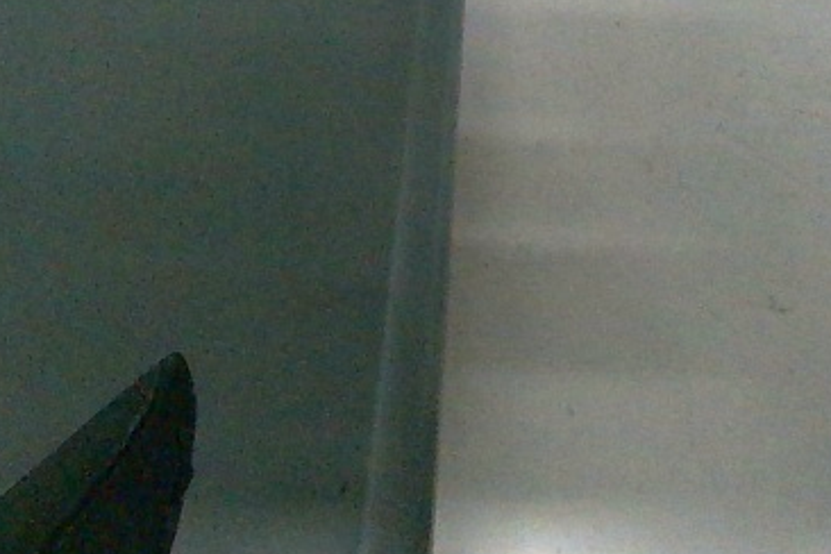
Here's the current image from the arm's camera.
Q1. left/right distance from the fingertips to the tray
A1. Approximately 80 mm to the left.

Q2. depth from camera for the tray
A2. Maybe 165 mm.

